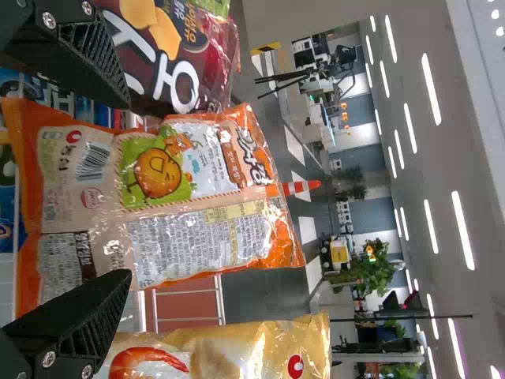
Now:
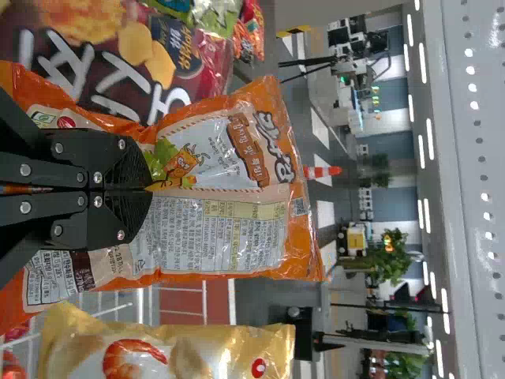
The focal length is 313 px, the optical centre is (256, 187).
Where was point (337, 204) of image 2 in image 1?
[317, 218]
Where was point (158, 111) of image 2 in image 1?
[164, 83]
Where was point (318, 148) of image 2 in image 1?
[294, 165]
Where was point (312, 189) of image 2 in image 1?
[291, 203]
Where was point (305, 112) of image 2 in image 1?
[279, 130]
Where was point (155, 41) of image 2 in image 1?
[158, 8]
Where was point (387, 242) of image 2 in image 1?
[369, 252]
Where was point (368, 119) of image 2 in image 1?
[340, 135]
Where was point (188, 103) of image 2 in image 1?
[195, 79]
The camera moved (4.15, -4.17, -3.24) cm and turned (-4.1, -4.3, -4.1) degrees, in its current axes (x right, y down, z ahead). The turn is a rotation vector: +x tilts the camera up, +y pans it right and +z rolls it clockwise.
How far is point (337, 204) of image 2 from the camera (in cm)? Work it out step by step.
Same point in image 1: (317, 218)
Lens distortion: small
With the camera's turn undone = (317, 218) rotated by (4.1, 4.3, 4.1) degrees = (340, 201)
Disparity in x = 340 - 337 = 3 px, too small to triangulate
Depth by eye ≈ 618.4 cm
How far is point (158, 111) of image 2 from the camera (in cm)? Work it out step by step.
Same point in image 1: (164, 83)
Lens distortion: small
With the camera's turn undone = (164, 83) rotated by (4.1, 4.3, 4.1) degrees = (195, 54)
Disparity in y = 54 - 111 = -57 px
Pixels from centre = 54 - 187 = -133 px
Depth = (focal length * move down - pixels from centre * move ahead) / disparity = (313 * (-4.17) - (-133) * (-3.24)) / (-57) = (-1305.21 - 430.92) / (-57) = -1736.13 / (-57) = 30.5 cm
